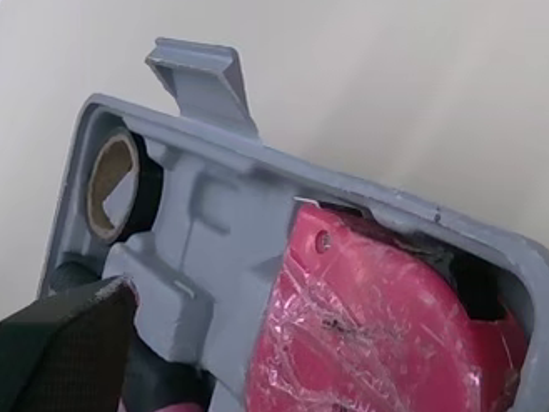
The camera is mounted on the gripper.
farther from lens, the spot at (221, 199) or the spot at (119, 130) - the spot at (119, 130)
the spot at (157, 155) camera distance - 182 millimetres
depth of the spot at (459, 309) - 86 millimetres
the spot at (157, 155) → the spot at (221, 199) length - 31 millimetres
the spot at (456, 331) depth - 84 millimetres
